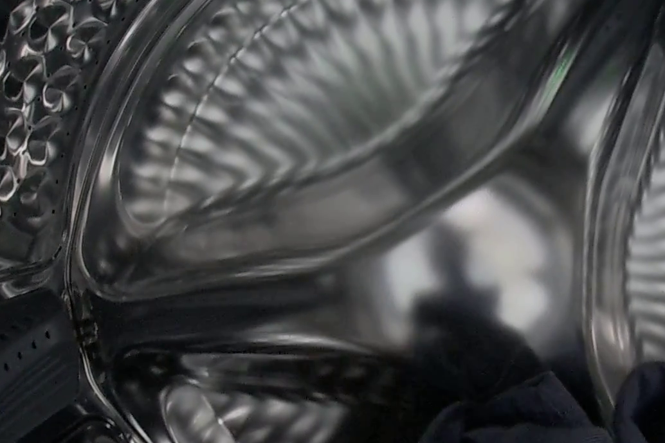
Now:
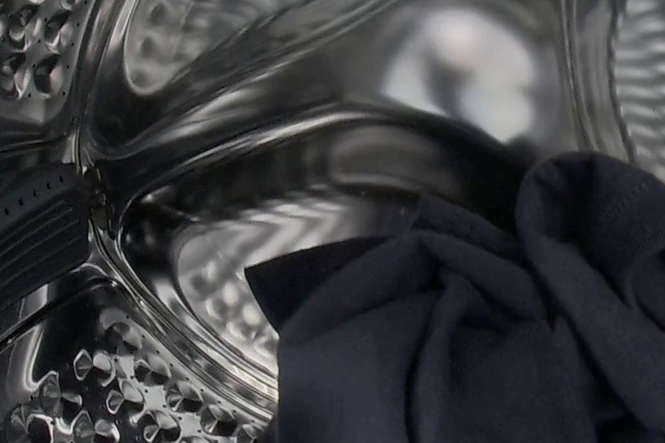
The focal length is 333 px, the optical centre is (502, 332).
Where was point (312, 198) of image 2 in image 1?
[303, 391]
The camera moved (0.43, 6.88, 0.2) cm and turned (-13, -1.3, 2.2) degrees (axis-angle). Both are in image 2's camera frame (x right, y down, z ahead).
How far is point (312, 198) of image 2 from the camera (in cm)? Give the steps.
In image 1: (303, 391)
Lens distortion: too large to triangulate
Estimated depth ≈ 15.4 cm
